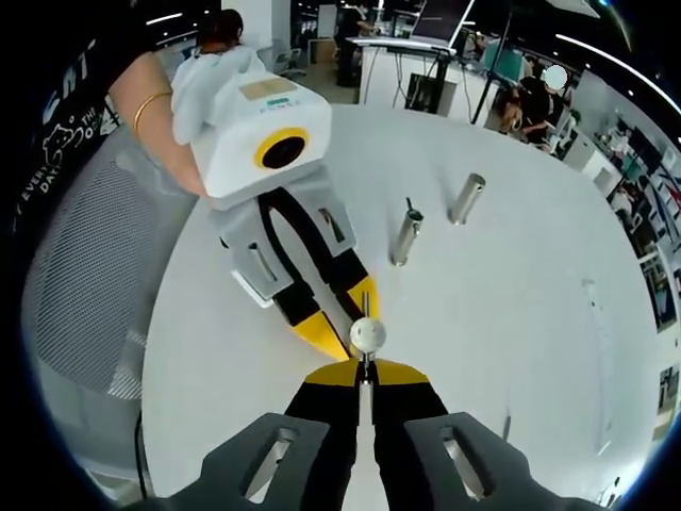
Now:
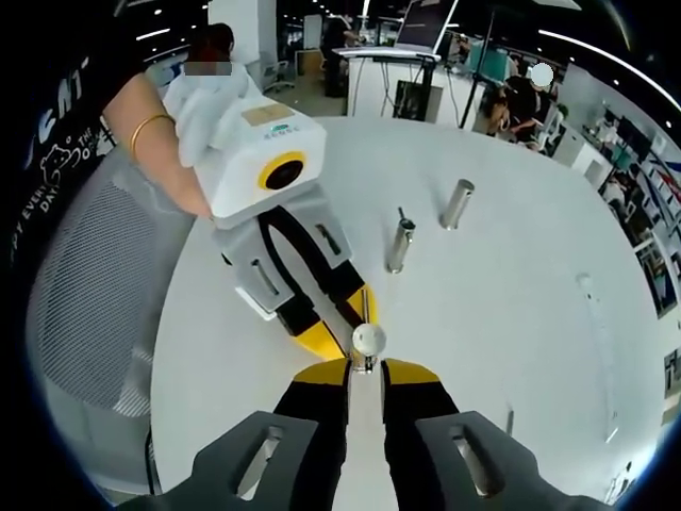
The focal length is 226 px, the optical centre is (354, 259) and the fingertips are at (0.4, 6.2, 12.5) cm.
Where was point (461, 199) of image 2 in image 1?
[471, 194]
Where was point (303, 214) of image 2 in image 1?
[306, 197]
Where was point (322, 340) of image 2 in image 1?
[322, 331]
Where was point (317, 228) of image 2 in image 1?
[320, 212]
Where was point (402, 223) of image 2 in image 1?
[410, 213]
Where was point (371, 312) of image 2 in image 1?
[372, 305]
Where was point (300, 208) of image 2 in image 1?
[303, 190]
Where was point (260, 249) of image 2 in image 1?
[259, 232]
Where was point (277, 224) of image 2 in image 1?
[278, 206]
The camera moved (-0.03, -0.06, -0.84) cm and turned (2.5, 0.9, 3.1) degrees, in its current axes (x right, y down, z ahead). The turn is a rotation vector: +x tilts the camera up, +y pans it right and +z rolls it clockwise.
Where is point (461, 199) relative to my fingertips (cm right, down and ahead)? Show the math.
In image 1: (471, 194)
Lens distortion: too large to triangulate
Depth ~ 21.8 cm
Right of the camera ~ 11.5 cm
Down from the camera ~ -6.5 cm
From the fingertips = (right, down, depth) - fingertips = (11.5, -6.5, 21.8) - (0.4, 6.2, 12.5) = (11.1, -12.7, 9.3) cm
Between the fingers? no
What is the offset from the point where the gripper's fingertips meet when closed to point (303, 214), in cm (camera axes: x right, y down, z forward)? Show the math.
In image 1: (306, 197)
Lens distortion: small
Corrected for the turn = (306, 197) rotated by (-2.5, -0.9, -3.1) degrees = (300, 210)
Parallax in y = 210 - 214 = -4 px, too small to triangulate
Depth ~ 15.3 cm
Right of the camera ~ -3.6 cm
Down from the camera ~ -3.1 cm
From the fingertips = (right, down, depth) - fingertips = (-3.6, -3.1, 15.3) - (0.4, 6.2, 12.5) = (-4.0, -9.3, 2.8) cm
Between the fingers? no
